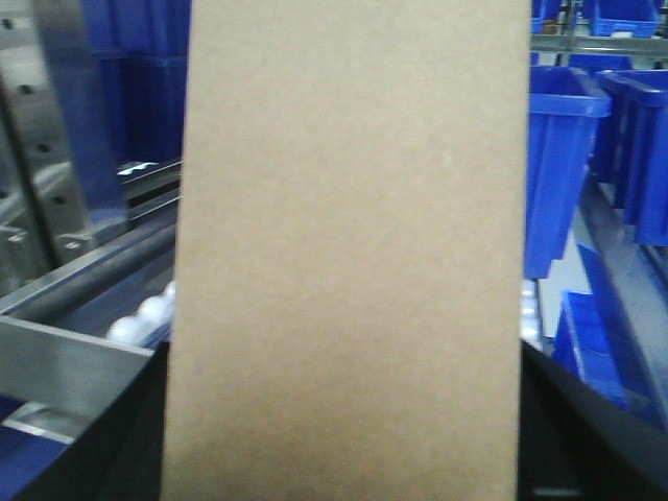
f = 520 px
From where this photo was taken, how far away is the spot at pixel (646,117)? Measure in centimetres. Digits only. 52.5
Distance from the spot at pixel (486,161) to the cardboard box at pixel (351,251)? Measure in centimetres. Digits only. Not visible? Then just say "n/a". 2.6
